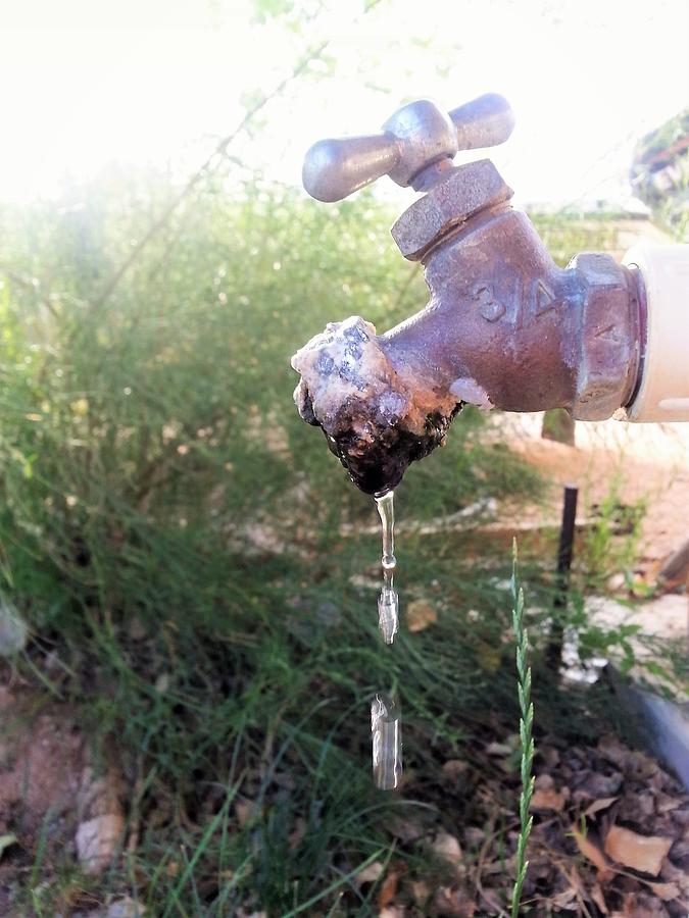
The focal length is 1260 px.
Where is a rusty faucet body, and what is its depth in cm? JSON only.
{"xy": [468, 306], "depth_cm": 25.0}
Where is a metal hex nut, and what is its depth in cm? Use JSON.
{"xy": [602, 338], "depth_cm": 24.3}
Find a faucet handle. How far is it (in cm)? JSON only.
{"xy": [406, 146], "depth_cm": 24.2}
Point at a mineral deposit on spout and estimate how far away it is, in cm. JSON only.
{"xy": [367, 404], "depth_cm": 23.7}
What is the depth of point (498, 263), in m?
0.25
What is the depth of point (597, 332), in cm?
24.4
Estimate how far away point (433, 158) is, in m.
0.24
